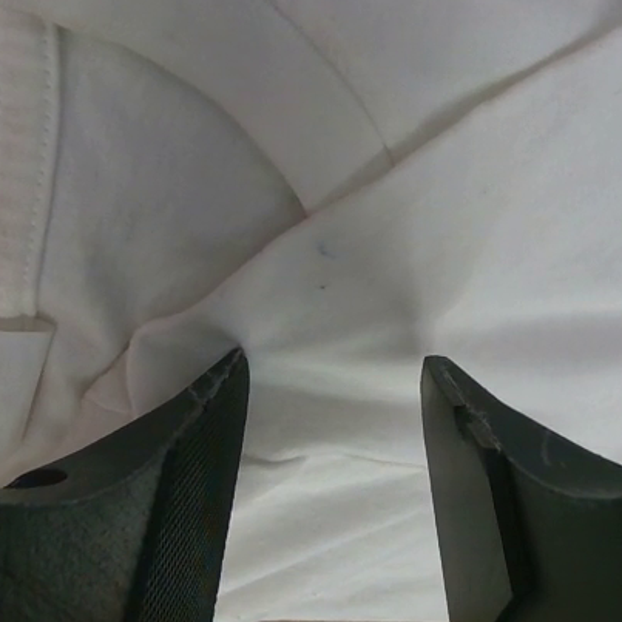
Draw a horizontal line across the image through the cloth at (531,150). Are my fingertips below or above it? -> Below
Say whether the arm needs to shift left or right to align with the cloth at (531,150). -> Right
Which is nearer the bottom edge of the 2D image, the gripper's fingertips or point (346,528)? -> Point (346,528)
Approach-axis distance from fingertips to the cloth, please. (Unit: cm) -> Roughly 3.3 cm
